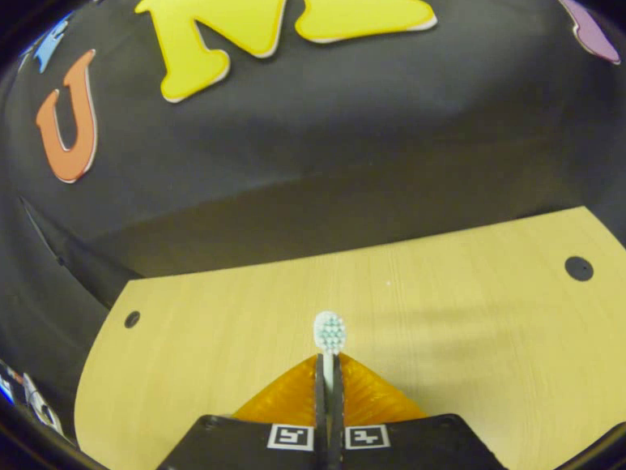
**How far into the scene is the desktop located at 458,326, counting from the camera in centimetres? A rough figure will do. Reply in plain English.**
Looks like 25 cm.

**Between point 159,370 and the desktop located at 458,326, what's the distance in centimetres? A rough figure will do. Reply in plain English.**
I'd say 44 cm.

**Estimate the camera's range to point 381,292. (Unit: centimetres) A rough figure will do. Reply in plain English.**
The depth is 33 cm.

**what is distance of the toothbrush located at 330,334 to the camera
(Unit: centimetres) A rough figure will do. Reply in plain English.**
The depth is 13 cm.

**Check if point 145,277 is closer to camera than point 159,370. True or false?**
False.

